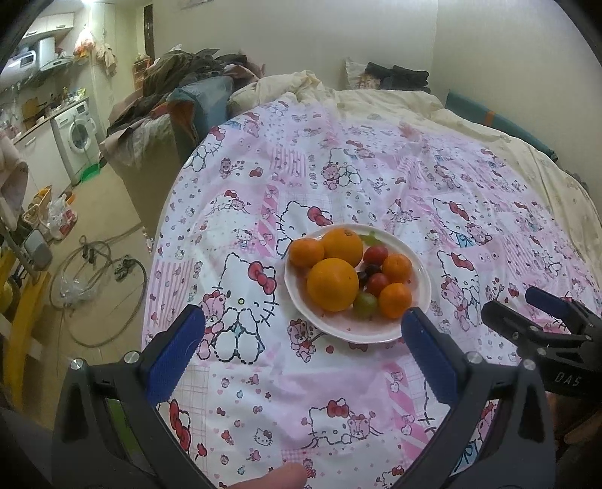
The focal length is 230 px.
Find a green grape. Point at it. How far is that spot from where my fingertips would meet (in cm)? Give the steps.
Where the fingertips would meet: pixel (301, 301), depth ≈ 13.1 cm
Green grape: pixel (365, 304), depth ≈ 26.6 cm
Forward = object depth - fingertip depth = 26.6 - 13.1 = 13.5 cm
Right of the fingertips ≈ 7.7 cm
Down from the fingertips ≈ 4.1 cm
Distance = √(forward² + right² + down²) = √(13.5² + 7.7² + 4.1²) = 16.1 cm
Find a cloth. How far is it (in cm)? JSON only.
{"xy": [376, 181], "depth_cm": 50.0}
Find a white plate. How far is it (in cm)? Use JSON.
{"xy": [376, 331], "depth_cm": 25.0}
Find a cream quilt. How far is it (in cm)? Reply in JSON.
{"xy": [395, 98], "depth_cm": 109.3}
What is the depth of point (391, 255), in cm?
31.3
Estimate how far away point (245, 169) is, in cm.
45.0
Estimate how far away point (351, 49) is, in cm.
118.6
